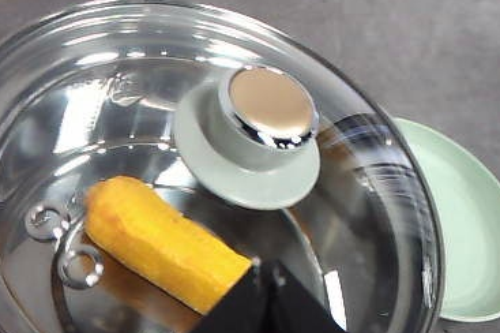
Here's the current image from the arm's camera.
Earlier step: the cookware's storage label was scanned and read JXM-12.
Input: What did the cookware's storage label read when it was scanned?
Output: It read JXM-12.
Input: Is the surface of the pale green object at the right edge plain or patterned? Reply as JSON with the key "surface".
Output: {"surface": "plain"}
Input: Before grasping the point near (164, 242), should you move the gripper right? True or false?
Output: false
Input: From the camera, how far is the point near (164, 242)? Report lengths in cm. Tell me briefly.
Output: About 32.9 cm from the camera.
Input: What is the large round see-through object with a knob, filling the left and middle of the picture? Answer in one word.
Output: Lid
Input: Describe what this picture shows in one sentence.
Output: A clear glass lid with a shiny knob on a pale green base sits over shiny metal cookware, with a long yellow item by the black gripper and a pale green dish at the right.
